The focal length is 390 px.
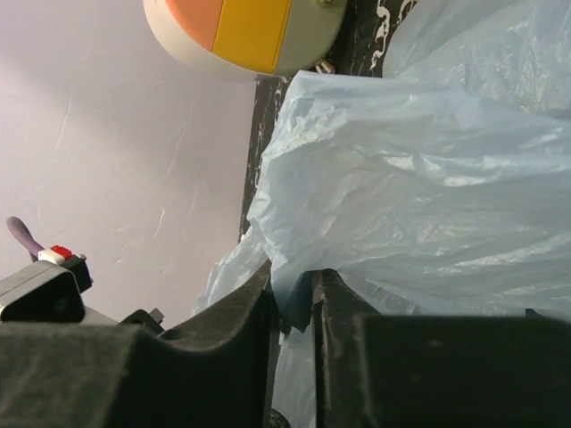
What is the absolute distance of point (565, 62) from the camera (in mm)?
219

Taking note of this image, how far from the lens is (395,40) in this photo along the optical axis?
0.38 meters

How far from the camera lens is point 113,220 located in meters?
0.74

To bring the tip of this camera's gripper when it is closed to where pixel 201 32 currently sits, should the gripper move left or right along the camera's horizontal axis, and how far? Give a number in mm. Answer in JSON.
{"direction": "left", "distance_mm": 99}

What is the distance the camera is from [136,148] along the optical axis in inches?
29.91

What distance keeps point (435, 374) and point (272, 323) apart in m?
0.10

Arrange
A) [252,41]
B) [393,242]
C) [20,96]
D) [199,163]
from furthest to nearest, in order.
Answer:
[199,163] → [20,96] → [252,41] → [393,242]

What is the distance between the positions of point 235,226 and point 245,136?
192mm

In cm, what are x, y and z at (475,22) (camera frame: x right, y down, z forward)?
(15.3, -15.4, 29.8)

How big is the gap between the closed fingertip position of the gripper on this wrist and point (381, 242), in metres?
0.04

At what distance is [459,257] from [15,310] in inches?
8.88

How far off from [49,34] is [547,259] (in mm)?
824

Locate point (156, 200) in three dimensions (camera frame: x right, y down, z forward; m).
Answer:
(-0.249, -0.027, 0.774)

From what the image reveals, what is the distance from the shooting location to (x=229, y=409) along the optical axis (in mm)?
66

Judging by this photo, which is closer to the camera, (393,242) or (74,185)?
(393,242)

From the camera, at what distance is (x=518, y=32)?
24.2 cm

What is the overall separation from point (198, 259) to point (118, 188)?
0.20 metres

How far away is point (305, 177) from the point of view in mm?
164

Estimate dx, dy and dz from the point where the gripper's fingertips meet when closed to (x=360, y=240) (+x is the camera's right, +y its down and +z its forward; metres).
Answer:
(0.029, -0.008, 0.016)

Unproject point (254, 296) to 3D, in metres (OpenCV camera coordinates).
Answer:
(-0.008, 0.021, 0.100)

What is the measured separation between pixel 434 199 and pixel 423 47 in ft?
0.77

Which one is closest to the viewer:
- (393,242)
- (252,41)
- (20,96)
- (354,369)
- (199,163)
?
(354,369)

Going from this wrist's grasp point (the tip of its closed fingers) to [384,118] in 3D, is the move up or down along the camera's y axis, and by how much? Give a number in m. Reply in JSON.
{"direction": "up", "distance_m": 0.061}

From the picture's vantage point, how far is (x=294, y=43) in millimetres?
490

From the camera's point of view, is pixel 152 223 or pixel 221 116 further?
pixel 221 116

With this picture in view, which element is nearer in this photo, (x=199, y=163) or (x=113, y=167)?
(x=113, y=167)

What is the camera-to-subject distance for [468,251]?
0.16 metres
